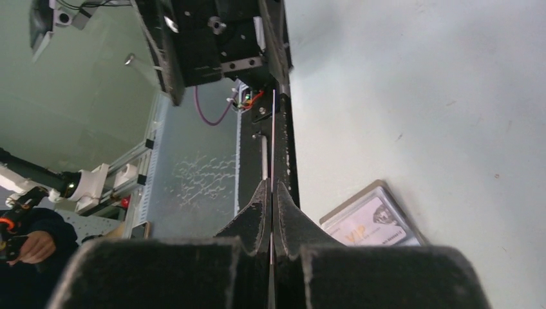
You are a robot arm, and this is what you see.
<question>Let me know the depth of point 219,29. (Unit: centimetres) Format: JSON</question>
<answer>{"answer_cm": 26.1}</answer>
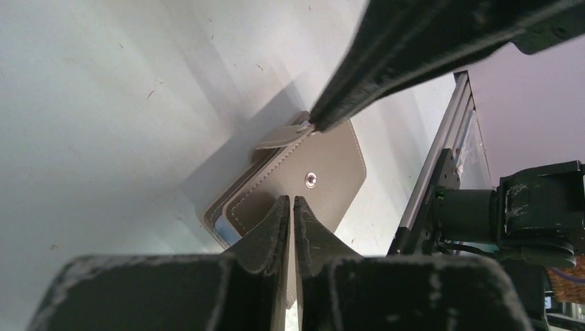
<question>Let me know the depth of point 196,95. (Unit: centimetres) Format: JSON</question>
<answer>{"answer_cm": 14.8}</answer>
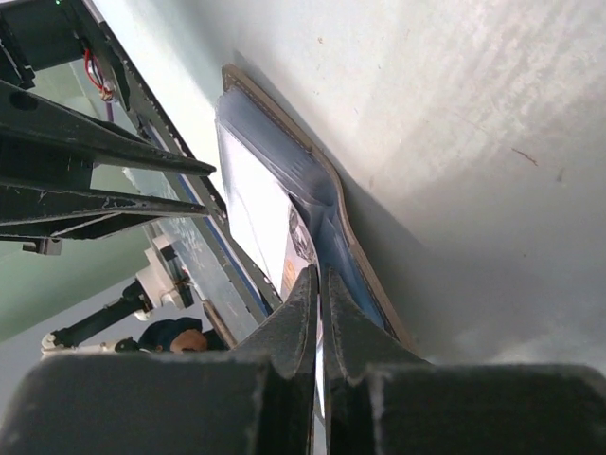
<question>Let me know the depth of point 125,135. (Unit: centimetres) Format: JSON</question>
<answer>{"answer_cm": 22.4}</answer>
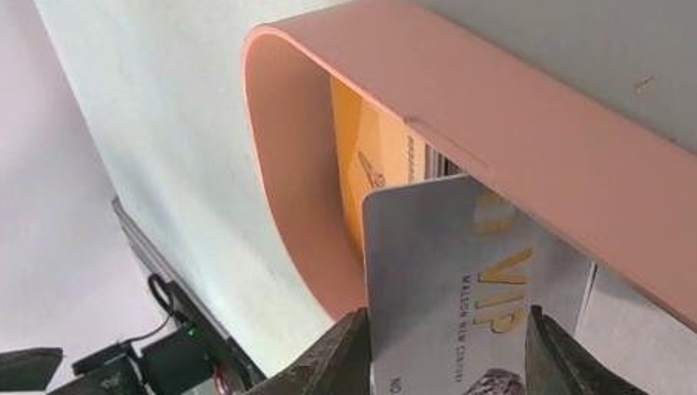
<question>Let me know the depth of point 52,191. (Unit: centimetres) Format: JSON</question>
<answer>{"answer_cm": 90.9}</answer>
